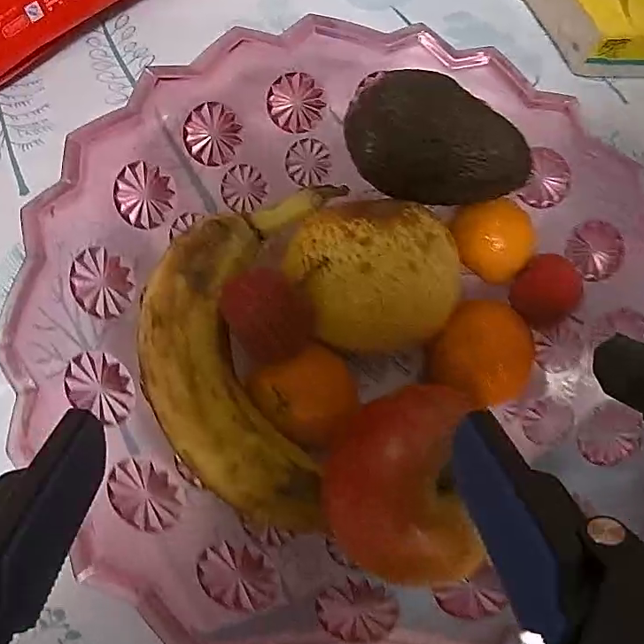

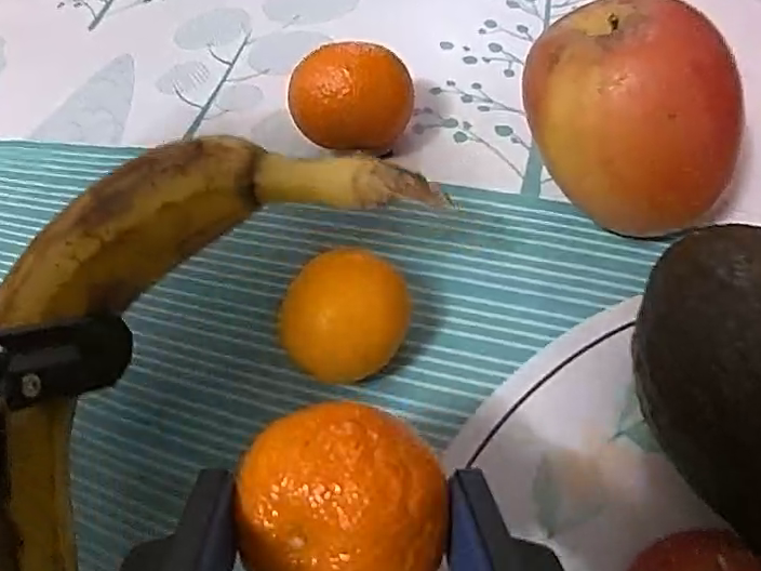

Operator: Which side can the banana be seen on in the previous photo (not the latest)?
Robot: left
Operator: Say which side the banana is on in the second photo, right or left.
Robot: left
